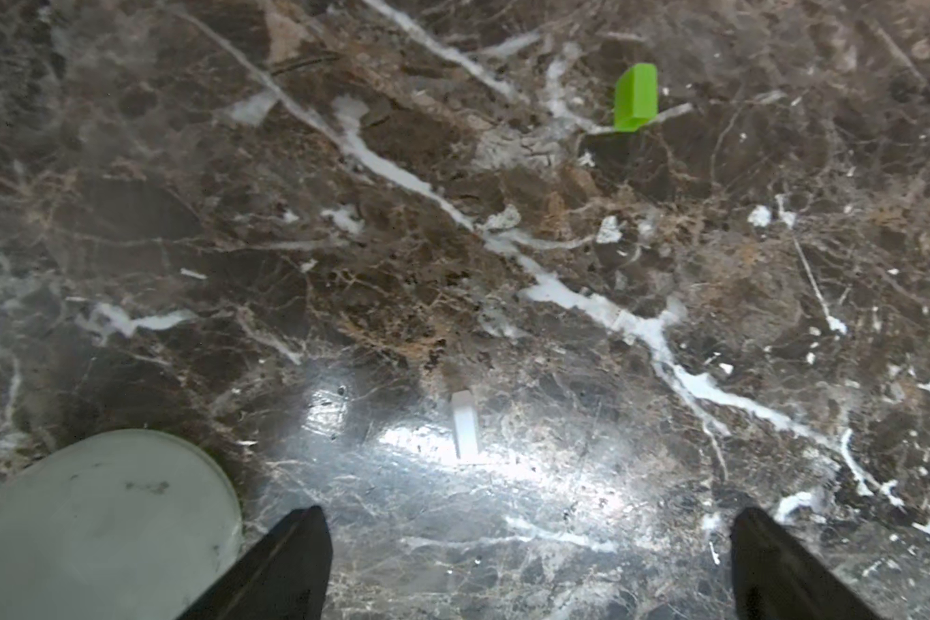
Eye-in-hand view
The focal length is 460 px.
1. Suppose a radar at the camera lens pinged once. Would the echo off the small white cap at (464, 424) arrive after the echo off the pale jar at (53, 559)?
yes
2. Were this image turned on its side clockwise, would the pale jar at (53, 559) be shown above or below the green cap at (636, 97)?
above
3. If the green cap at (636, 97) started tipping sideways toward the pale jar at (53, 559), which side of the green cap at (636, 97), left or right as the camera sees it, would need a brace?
left
